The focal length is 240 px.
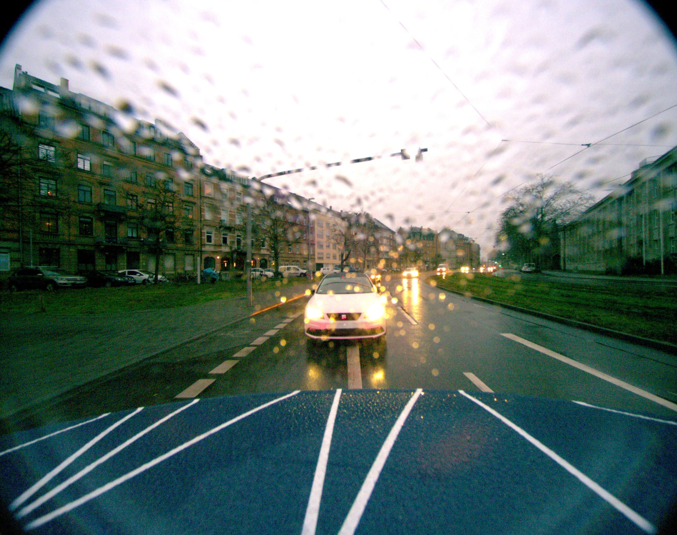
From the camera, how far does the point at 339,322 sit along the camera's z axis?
4.72m

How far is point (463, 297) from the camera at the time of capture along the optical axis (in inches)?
465

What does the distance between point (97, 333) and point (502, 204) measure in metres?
52.1

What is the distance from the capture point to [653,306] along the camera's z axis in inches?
329

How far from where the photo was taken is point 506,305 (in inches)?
345

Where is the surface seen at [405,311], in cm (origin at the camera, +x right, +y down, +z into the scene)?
(245, 153, 884)

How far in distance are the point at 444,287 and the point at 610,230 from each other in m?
43.8

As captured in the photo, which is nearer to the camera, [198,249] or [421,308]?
[421,308]

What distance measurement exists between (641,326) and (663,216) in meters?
34.6

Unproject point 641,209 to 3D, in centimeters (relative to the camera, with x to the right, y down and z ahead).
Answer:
(3839, -769, 3028)

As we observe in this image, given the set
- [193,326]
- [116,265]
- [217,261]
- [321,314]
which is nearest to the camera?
[321,314]

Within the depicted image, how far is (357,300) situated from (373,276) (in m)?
20.8

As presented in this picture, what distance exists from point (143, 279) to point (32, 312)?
12563 millimetres

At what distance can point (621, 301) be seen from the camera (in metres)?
9.28

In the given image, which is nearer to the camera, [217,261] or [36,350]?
[36,350]

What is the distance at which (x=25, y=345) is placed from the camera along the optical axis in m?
5.14

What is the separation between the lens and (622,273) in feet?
77.6

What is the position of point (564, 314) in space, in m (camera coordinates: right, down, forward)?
(6.79, 1.33, 7.18)

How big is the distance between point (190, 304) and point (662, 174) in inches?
1794

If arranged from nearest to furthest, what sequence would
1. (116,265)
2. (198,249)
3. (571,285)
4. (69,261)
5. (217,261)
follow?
(571,285)
(69,261)
(116,265)
(198,249)
(217,261)

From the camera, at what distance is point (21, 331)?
6.20 meters

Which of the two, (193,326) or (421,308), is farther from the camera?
(421,308)

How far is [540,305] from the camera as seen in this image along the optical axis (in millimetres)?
9026
